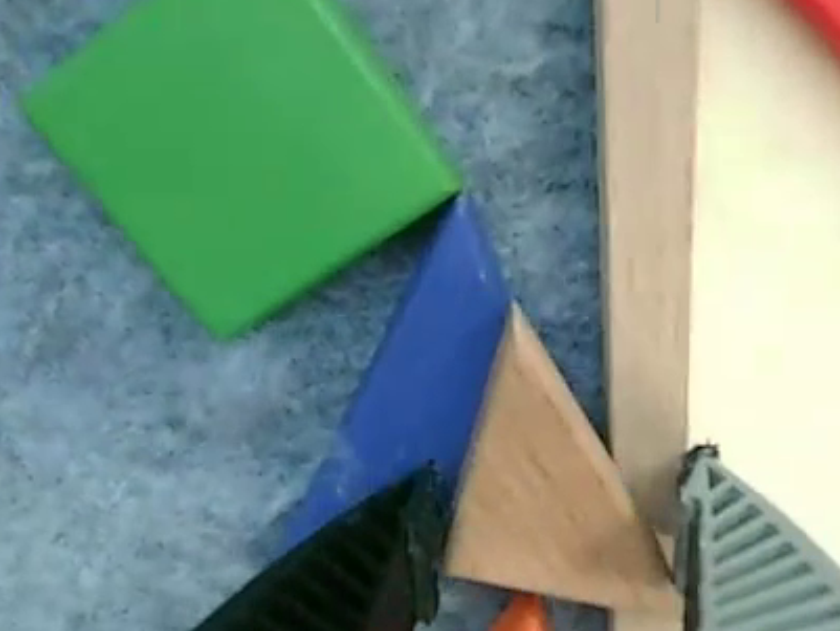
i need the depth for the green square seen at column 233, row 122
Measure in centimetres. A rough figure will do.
10 centimetres.
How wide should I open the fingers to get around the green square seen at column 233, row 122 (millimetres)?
34 millimetres.
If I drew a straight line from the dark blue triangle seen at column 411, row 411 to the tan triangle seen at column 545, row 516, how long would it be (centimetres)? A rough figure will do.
2 centimetres.
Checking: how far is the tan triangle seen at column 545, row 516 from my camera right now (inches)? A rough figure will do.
4 inches.
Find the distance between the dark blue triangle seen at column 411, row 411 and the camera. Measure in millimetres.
114 millimetres.
